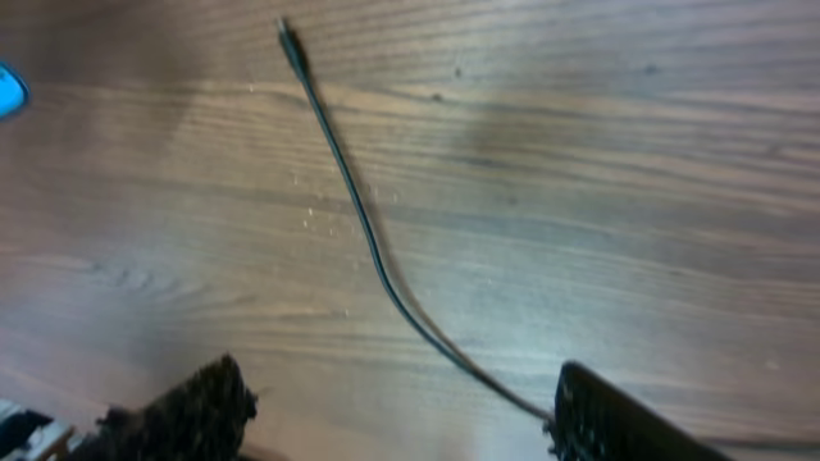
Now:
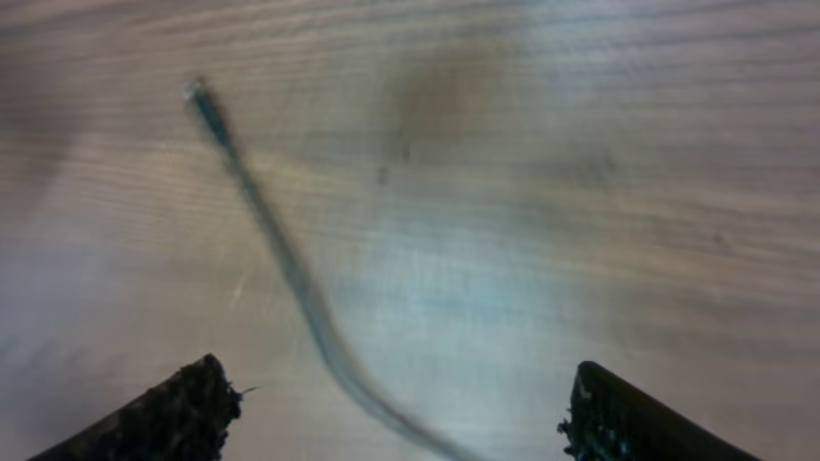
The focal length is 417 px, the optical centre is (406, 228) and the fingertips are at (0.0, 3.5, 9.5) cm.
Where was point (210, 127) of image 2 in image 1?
[294, 58]
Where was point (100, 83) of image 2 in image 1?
[209, 24]
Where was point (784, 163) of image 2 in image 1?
out of view
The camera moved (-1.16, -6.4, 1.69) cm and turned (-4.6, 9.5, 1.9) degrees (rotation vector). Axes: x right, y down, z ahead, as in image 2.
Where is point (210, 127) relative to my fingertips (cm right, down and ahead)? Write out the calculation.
In image 1: (294, 58)
Lens distortion: small
With the camera's turn undone = (294, 58) rotated by (4.6, -9.5, -1.9) degrees = (203, 10)
Parallax in y = 10 − 127 = -117 px
Pixels from centre = 10 − 228 = -218 px
Depth = (focal length × move down − pixels from centre × move ahead) / parallax = (417 × (-6.4) − (-218) × 1.69) / (-117) = (-2668.8 − (-368.42)) / (-117) = -2300.38 / (-117) = 19.7 cm
Right of the camera = (x − centre x) × depth / focal length = (210 − 406) × 19.7 / 417 = -9.3 cm
Down from the camera = (y − centre y) × depth / focal length = (127 − 228) × 19.7 / 417 = -4.8 cm
From the fingertips = (right, down, depth) − fingertips = (-9.3, -4.8, 19.7) − (0.0, 3.5, 9.5) = (-9.3, -8.3, 10.2) cm
Between the fingers? no
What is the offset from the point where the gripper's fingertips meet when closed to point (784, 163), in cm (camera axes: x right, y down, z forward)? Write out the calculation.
In image 1: out of view, so can't triangulate
Estimated depth ≈ 17.1 cm
Right of the camera ≈ 15.7 cm
Down from the camera ≈ -2.7 cm
From the fingertips = (right, down, depth) − fingertips = (15.7, -2.7, 17.1) − (0.0, 3.5, 9.5) = (15.7, -6.2, 7.6) cm
Between the fingers? no
